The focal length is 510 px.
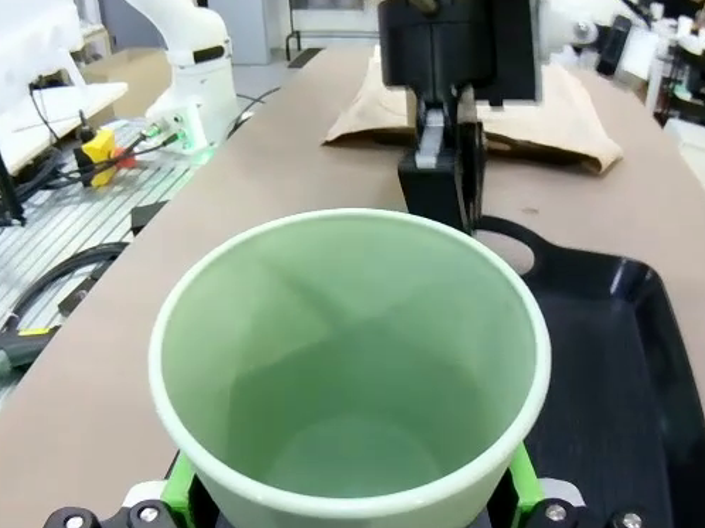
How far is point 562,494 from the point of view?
98 mm

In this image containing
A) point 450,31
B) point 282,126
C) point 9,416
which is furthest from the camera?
point 282,126

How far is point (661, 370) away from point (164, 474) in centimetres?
31.7

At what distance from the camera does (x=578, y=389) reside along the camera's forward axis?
0.30m

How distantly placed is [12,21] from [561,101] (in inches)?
39.59

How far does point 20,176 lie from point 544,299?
0.96m

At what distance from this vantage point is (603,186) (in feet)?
1.67

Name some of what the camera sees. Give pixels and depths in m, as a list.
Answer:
- cup (348, 361): 0.149 m

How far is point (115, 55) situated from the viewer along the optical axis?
277.3cm

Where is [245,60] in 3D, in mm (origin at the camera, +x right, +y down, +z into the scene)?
(-884, -1706, 3997)

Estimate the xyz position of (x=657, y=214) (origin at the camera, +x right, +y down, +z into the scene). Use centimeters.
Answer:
(31.4, -5.4, 46.4)

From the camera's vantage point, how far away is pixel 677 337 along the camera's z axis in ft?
0.95

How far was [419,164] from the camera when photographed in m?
0.23

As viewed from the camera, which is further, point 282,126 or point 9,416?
point 282,126

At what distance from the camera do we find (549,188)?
19.75 inches

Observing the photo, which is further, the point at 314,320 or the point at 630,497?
the point at 630,497

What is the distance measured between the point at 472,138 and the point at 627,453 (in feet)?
0.67

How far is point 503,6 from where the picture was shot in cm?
22.5
